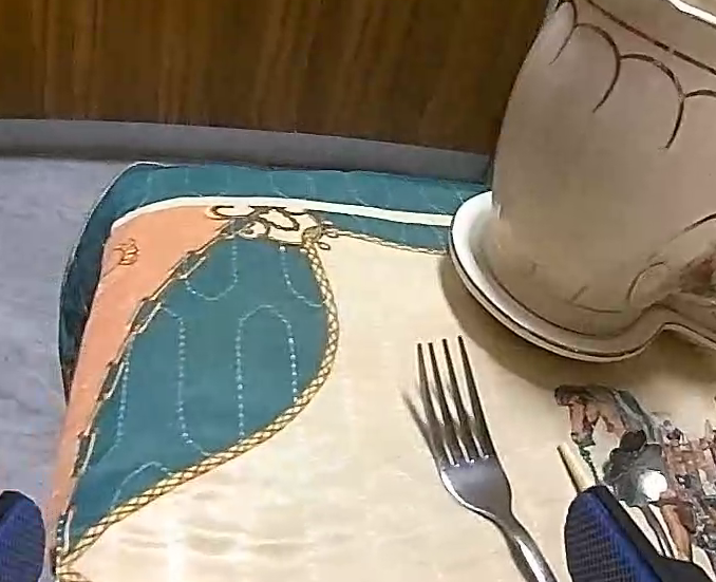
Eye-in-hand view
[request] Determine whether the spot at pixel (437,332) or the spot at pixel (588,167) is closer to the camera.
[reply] The spot at pixel (588,167).
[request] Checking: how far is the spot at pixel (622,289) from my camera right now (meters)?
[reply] 0.223 m.
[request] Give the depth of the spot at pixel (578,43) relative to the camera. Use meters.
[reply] 0.190 m.
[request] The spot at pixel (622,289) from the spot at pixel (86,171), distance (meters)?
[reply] 1.069 m.
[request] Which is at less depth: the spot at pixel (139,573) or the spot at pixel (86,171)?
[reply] The spot at pixel (139,573).
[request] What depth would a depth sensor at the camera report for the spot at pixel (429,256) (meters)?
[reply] 0.284 m.
